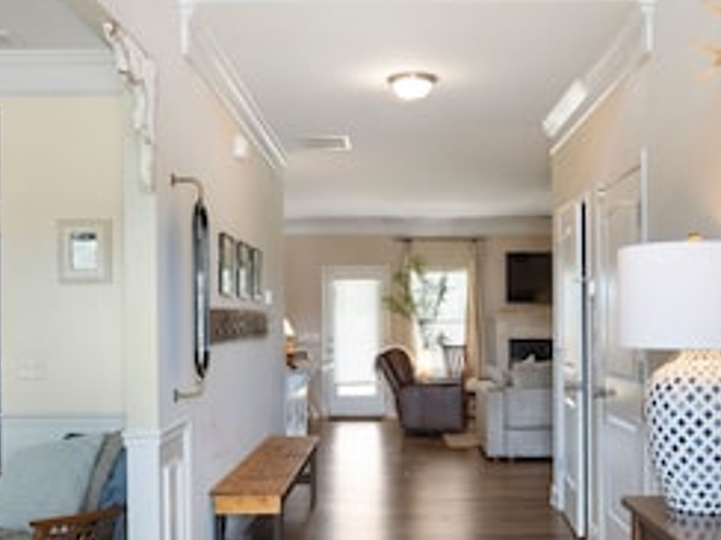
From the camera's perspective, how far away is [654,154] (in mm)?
3648

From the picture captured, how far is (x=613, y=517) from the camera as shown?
437cm

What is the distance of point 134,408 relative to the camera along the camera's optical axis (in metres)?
3.44

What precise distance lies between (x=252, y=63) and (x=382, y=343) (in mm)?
8175

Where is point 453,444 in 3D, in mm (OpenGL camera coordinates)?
(1038, -1923, -9374)

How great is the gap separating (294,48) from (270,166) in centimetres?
227

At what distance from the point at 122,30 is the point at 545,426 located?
236 inches

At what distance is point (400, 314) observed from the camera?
40.4 feet

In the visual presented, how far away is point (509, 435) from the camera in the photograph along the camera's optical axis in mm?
8098

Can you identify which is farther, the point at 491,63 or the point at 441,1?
the point at 491,63

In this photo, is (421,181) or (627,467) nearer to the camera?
(627,467)

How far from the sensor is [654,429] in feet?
7.93

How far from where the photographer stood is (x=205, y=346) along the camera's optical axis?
165 inches

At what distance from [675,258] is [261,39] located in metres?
2.69

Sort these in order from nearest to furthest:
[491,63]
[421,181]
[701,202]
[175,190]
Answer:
[701,202] → [175,190] → [491,63] → [421,181]

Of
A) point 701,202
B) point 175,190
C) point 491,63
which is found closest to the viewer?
point 701,202

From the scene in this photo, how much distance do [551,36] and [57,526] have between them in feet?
10.2

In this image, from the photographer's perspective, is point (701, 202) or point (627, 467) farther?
point (627, 467)

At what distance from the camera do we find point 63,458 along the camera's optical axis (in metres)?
3.76

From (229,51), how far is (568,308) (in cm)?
261

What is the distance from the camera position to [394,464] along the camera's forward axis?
26.4 feet

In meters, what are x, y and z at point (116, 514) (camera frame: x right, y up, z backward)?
(-0.99, -1.02, -3.58)

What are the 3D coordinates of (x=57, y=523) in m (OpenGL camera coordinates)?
(-1.17, -0.99, -3.38)
